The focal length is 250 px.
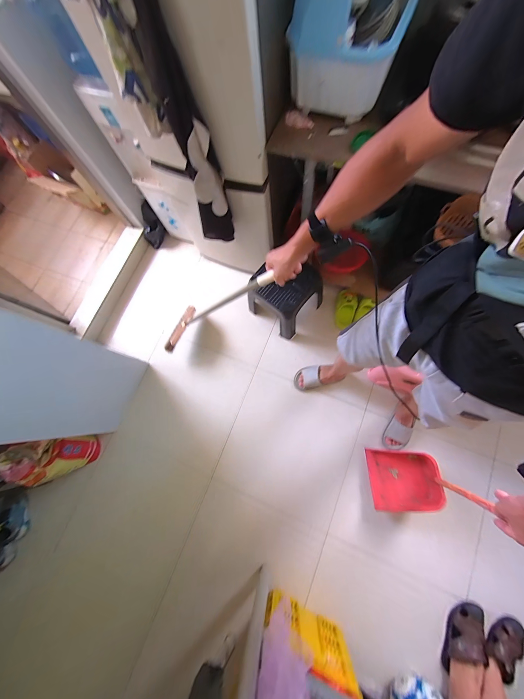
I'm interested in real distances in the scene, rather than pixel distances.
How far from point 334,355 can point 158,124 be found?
1137 millimetres

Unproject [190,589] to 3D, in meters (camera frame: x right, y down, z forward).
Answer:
(-0.321, 1.083, 1.116)

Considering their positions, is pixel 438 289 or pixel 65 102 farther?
pixel 65 102

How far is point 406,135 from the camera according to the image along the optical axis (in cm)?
30.9

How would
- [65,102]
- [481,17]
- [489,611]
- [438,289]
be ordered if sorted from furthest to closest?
[489,611] → [65,102] → [438,289] → [481,17]

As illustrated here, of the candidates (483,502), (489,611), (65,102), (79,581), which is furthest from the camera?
(79,581)

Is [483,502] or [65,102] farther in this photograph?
[65,102]

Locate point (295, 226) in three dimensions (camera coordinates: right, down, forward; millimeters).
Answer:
(163, -601, 1211)

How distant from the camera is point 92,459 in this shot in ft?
4.397

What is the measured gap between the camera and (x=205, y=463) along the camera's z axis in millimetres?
1337

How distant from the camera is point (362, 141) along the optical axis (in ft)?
2.385

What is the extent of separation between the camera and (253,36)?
25.40 inches

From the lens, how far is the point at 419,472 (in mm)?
1096

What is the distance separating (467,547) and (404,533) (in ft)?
1.001

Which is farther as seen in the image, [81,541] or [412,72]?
[81,541]

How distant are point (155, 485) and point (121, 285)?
1179mm

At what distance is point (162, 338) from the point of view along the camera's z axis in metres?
1.464

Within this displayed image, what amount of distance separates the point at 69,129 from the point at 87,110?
0.437ft

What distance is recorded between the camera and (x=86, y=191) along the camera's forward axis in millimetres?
1474

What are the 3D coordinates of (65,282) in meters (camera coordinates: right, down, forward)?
(-1.234, -0.418, 1.550)

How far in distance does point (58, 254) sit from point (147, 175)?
983mm

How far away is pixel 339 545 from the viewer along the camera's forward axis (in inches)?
46.65

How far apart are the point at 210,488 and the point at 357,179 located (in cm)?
139.9
